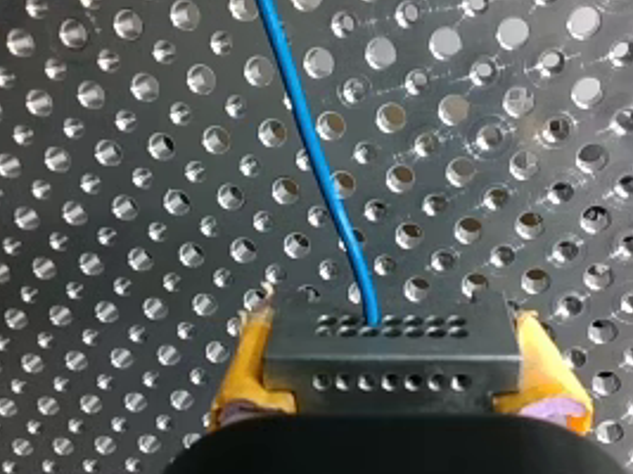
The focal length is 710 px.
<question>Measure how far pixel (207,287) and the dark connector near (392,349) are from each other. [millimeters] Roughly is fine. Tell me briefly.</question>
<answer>Close to 160 mm.</answer>
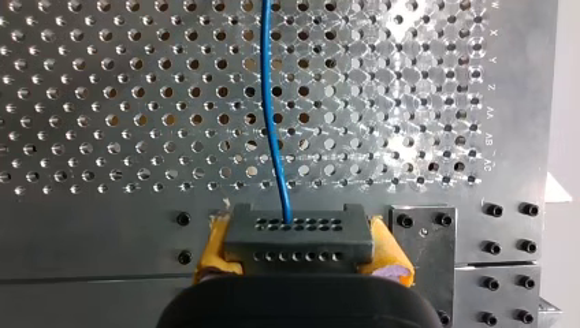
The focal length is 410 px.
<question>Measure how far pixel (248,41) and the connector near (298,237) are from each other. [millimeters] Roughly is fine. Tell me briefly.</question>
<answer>Close to 221 mm.</answer>
